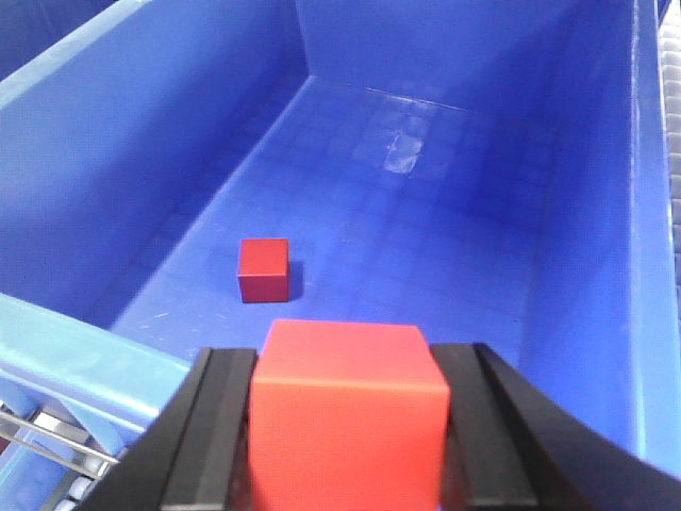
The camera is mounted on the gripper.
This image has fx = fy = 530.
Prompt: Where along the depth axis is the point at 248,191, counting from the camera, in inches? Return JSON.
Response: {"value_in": 19.0}

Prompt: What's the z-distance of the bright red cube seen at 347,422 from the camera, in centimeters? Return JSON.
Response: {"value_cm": 9.0}

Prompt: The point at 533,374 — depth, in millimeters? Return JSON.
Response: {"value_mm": 333}

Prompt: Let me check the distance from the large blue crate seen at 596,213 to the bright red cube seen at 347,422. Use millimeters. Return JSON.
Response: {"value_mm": 262}

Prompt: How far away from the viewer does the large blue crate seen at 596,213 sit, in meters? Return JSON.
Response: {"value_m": 0.304}

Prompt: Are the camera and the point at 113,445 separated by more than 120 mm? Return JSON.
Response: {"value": true}

